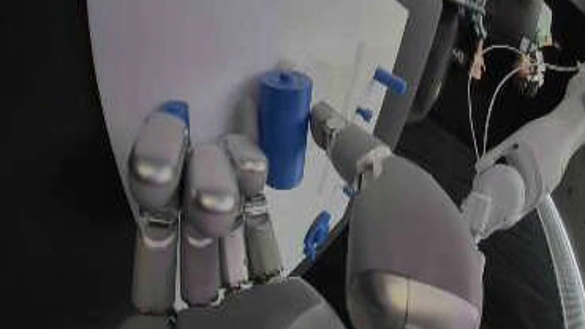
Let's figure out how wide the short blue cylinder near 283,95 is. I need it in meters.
The short blue cylinder near 283,95: about 0.03 meters.
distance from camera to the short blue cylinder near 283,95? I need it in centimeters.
The camera is 12 centimeters from the short blue cylinder near 283,95.
